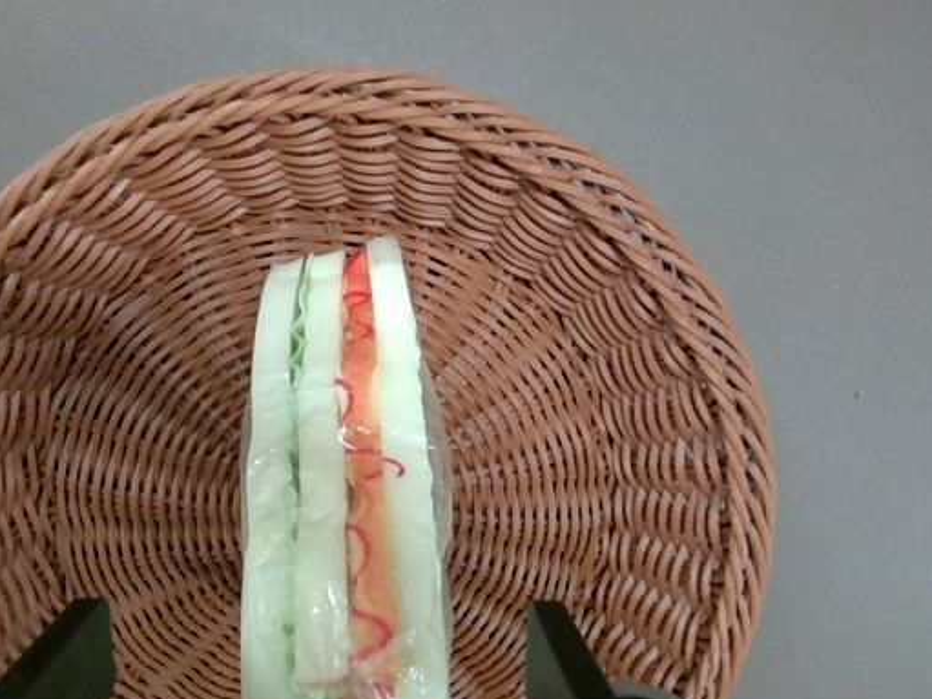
I need to line up with the sandwich seen at (340, 522). How far sideways? Right by 0.003 metres.
In the gripper's camera frame: up or down to point at the basket seen at (10, 396)? Up.
How far do the fingertips need to slide left or right to match up with the basket seen at (10, 396)? Left by 0.116 metres.
In the gripper's frame of reference, is the sandwich seen at (340, 522) up or down from the jaws' axis, and how much? Up by 0.016 metres.
After going 0.06 metres forward, am I still short of the basket seen at (10, 396)? Yep.
how far till the fingertips are even with the sandwich seen at (340, 522) 0.014 metres.
